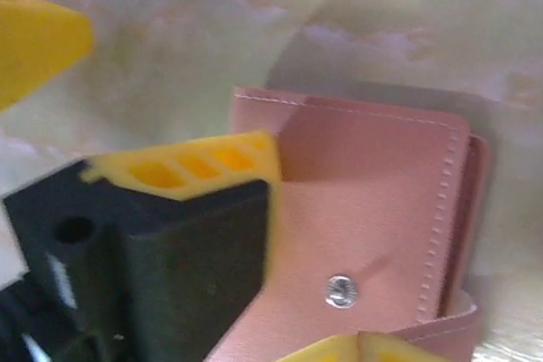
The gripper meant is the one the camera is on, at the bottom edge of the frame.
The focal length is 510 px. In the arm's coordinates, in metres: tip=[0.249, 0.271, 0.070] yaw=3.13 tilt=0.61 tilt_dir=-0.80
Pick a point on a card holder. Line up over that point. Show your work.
Card holder: pixel (377, 190)
Going straight down, the gripper lands at: (428, 297)
Error right in the image ≈ -0.013 m
Error up in the image ≈ 0.027 m
Image right, in the arm's axes = (cos(yaw), sin(yaw)) = (cos(3.13), sin(3.13)) = (-1.000, 0.012)
Image up, in the arm's axes = (-sin(yaw), cos(yaw)) = (-0.012, -1.000)
Move = error right × image right + error up × image up = -0.013 × (-1.000, 0.012) + 0.027 × (-0.012, -1.000) = (0.013, -0.027) m
Target = tip + move = (0.249, 0.271) + (0.013, -0.027) = (0.262, 0.244) m
Length of the move = √(0.013² + (-0.027)²) = 0.030 m
Lined up before the move (within 0.02 m)? 0.030 ≥ 0.02, so no
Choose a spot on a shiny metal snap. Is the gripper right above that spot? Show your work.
Shiny metal snap: pixel (342, 291)
Going straight down, the gripper lands at: (428, 297)
Error right in the image ≈ -0.024 m
Error up in the image ≈ -0.001 m
Image right, in the arm's axes = (cos(yaw), sin(yaw)) = (cos(3.13), sin(3.13)) = (-1.000, 0.012)
Image up, in the arm's axes = (-sin(yaw), cos(yaw)) = (-0.012, -1.000)
Move = error right × image right + error up × image up = -0.024 × (-1.000, 0.012) + (-0.001) × (-0.012, -1.000) = (0.024, 0.001) m
Target = tip + move = (0.249, 0.271) + (0.024, 0.001) = (0.273, 0.272) m
Length of the move = √(0.024² + 0.001²) = 0.024 m
Lined up (within 0.02 m)? 0.024 ≥ 0.02, so no
